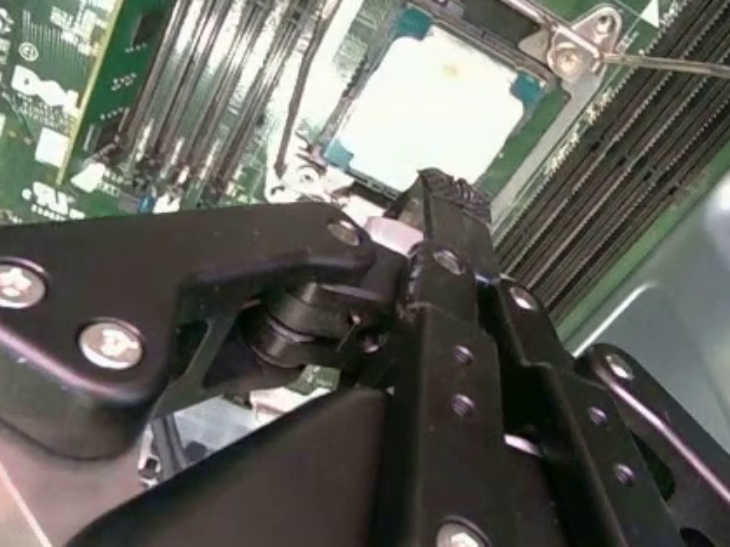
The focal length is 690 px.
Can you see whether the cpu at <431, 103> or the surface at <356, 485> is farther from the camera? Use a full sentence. When the cpu at <431, 103> and the surface at <356, 485> are compared by camera distance, the farther is the cpu at <431, 103>.
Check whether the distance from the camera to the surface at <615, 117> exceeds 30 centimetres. No.
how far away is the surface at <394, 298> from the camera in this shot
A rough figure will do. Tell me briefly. The surface at <394, 298> is at a depth of 11 centimetres.
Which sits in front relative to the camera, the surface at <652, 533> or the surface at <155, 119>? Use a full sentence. Between the surface at <155, 119> and the surface at <652, 533>, the nearer to the camera turns out to be the surface at <652, 533>.
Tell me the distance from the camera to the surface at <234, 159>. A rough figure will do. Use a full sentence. The camera sees the surface at <234, 159> at a depth of 22 centimetres.
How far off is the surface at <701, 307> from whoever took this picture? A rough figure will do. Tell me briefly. The depth of the surface at <701, 307> is 20 centimetres.
